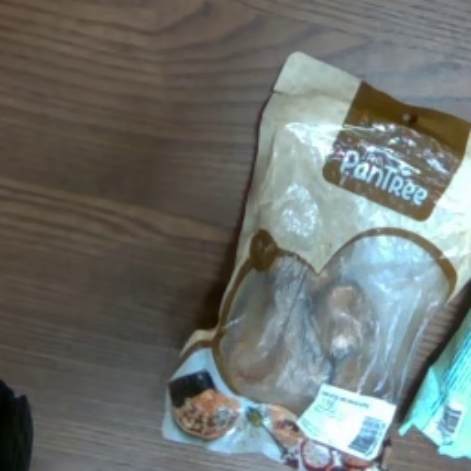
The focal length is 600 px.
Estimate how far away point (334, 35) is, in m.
0.342
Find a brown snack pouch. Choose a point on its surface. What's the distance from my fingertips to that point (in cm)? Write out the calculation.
Where the fingertips would meet: at (302, 416), depth ≈ 9.5 cm
Brown snack pouch: at (389, 186), depth ≈ 33.6 cm
Ahead = object depth - fingertip depth = 33.6 - 9.5 = 24.1 cm
Right of the fingertips ≈ 4.7 cm
Down from the fingertips ≈ -4.5 cm
Straight-line distance = √(ahead² + right² + down²) = √(24.1² + 4.7² + (-4.5)²) = 25.0 cm
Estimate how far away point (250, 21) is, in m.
0.338
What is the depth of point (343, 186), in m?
0.332
